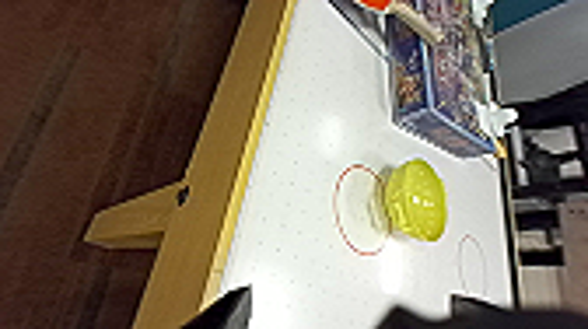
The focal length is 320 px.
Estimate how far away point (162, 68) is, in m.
1.129
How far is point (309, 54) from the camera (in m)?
0.444
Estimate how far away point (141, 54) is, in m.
1.093
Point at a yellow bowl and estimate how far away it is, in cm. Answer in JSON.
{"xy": [425, 211], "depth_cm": 50.2}
